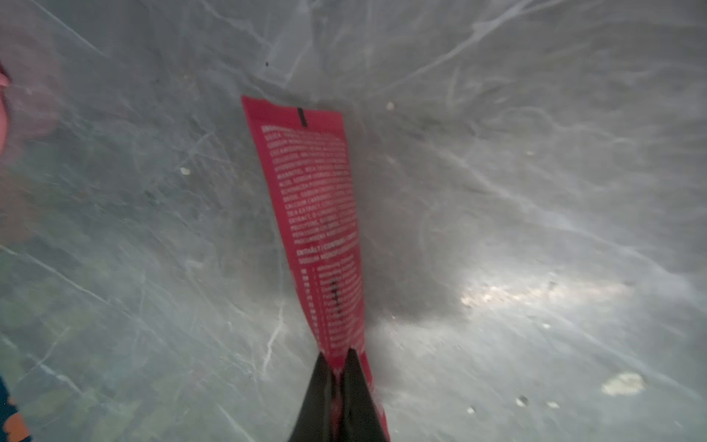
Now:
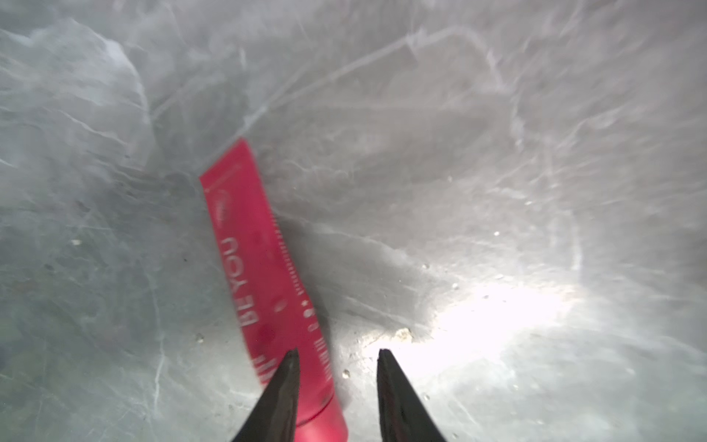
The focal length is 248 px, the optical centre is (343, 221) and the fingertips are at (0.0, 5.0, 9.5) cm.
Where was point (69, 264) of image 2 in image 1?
[174, 196]
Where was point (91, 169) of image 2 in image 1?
[211, 75]
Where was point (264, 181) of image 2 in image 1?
[479, 133]
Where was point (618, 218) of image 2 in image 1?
out of view
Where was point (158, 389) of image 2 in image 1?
[270, 353]
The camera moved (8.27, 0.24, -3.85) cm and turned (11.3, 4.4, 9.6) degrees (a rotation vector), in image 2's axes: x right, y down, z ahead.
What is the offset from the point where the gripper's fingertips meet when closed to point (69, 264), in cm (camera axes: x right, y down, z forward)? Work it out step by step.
In image 1: (174, 196)
Lens distortion: small
With the camera's turn undone = (174, 196) rotated by (-11.3, -4.4, -9.6) degrees = (145, 277)
Disparity in x = 145 - 69 = 76 px
Pixels from centre = 145 - 343 = -198 px
Depth = (focal length * move right - pixels from centre * move ahead) / disparity = (248 * 8.27 - (-198) * (-3.85)) / 76 = (2050.96 - 762.3) / 76 = 1288.66 / 76 = 17.0 cm
Right of the camera ≈ -18.9 cm
Down from the camera ≈ 2.8 cm
Offset = (right, down, depth) - fingertips = (-18.9, 2.8, 17.0) - (0.0, 5.0, 9.5) = (-18.9, -2.2, 7.5) cm
Between the fingers? no
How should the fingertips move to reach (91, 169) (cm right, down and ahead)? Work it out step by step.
In image 1: (211, 75)
Lens distortion: small
With the camera's turn undone = (211, 75) rotated by (-11.3, -4.4, -9.6) degrees = (180, 153)
Disparity in x = 180 - 91 = 89 px
Pixels from centre = 180 - 343 = -163 px
Depth = (focal length * move right - pixels from centre * move ahead) / disparity = (248 * 8.27 - (-163) * (-3.85)) / 89 = (2050.96 - 627.55) / 89 = 1423.41 / 89 = 16.0 cm
Right of the camera ≈ -16.4 cm
Down from the camera ≈ -3.2 cm
Offset = (right, down, depth) - fingertips = (-16.4, -3.2, 16.0) - (0.0, 5.0, 9.5) = (-16.4, -8.2, 6.5) cm
Between the fingers? no
